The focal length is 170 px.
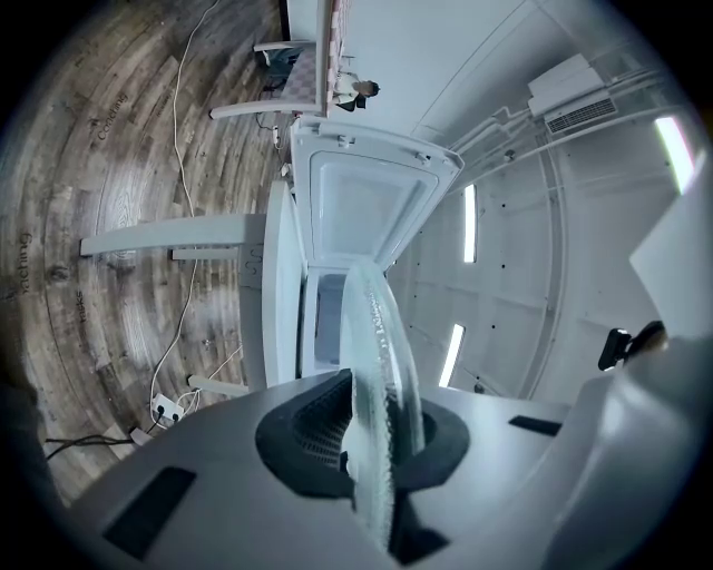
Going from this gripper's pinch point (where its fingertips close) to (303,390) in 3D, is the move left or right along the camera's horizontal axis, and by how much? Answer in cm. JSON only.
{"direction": "left", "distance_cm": 3.5}

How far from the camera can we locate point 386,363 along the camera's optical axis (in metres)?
0.077

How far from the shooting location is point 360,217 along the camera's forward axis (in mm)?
308

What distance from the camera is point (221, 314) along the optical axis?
1.034m

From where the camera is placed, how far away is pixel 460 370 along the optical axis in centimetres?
261.3

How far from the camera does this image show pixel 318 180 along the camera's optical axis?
22.0 centimetres

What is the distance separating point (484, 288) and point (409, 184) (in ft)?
10.243

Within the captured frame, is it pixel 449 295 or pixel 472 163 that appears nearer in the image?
pixel 472 163

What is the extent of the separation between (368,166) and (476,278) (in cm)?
331.3

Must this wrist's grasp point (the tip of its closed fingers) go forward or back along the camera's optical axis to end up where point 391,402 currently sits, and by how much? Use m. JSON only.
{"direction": "back", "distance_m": 0.041}

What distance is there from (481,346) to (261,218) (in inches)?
130.93

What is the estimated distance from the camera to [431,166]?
0.192 m

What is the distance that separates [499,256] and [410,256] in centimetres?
295.3

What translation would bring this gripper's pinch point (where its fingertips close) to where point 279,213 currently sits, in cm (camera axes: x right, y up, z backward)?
(-11.9, 15.6, -10.8)

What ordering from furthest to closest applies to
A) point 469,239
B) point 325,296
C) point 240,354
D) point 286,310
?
1. point 469,239
2. point 240,354
3. point 325,296
4. point 286,310

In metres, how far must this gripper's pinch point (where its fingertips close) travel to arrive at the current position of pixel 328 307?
0.600

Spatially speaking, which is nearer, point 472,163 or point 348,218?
point 348,218

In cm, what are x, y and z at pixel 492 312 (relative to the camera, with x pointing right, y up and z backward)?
(221.9, -45.8, -226.3)

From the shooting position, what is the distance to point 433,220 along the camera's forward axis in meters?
4.061

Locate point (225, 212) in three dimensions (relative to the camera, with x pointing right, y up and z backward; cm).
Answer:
(-95.1, 52.6, -97.7)

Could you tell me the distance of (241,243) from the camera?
229 millimetres

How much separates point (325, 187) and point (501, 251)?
3080mm

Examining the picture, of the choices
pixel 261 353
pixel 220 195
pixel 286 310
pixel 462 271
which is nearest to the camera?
pixel 261 353

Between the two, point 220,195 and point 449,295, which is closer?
point 220,195

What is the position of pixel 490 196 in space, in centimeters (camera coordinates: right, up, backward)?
(238.0, 156.2, -229.4)

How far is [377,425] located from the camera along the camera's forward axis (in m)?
0.074

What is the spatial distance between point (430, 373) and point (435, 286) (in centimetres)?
209.5
